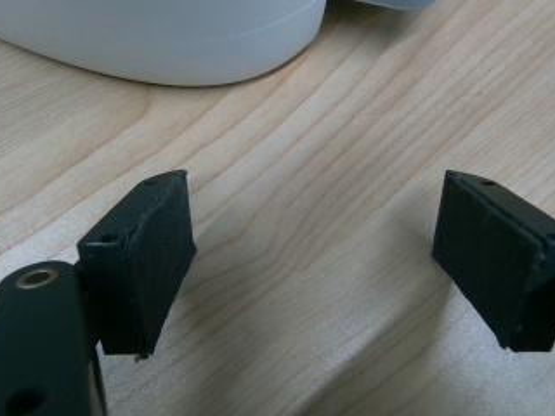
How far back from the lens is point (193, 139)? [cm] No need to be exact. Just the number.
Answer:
12
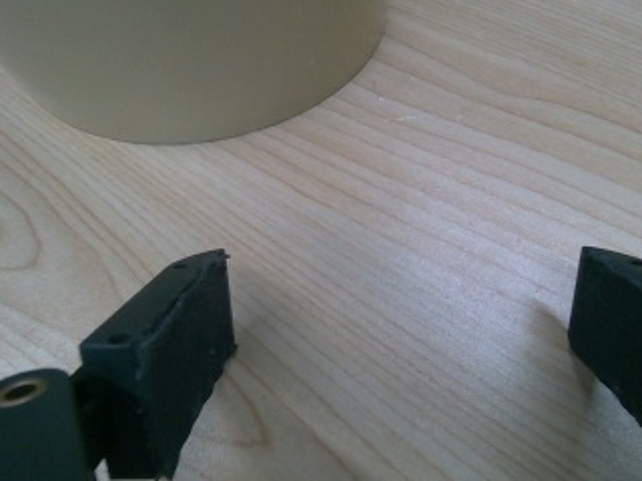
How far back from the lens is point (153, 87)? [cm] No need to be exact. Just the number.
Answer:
11
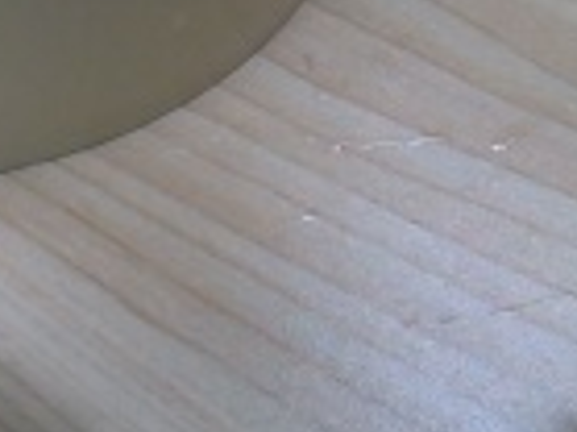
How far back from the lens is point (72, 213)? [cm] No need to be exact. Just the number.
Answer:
12
